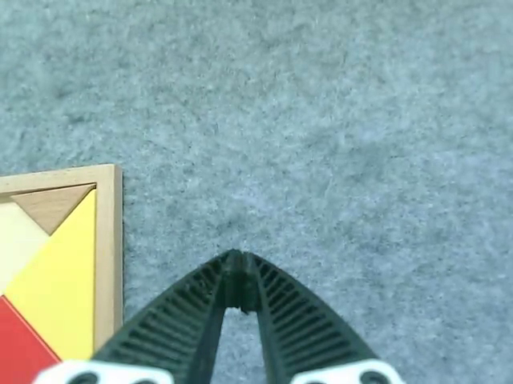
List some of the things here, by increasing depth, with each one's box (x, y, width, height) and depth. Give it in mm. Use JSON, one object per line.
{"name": "red puzzle block", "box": [0, 296, 59, 88], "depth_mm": 172}
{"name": "yellow triangle block", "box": [6, 190, 89, 169], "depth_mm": 176}
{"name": "wooden puzzle tray", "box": [0, 165, 123, 219], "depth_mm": 176}
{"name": "brown triangle block", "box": [11, 184, 84, 51], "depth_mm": 186}

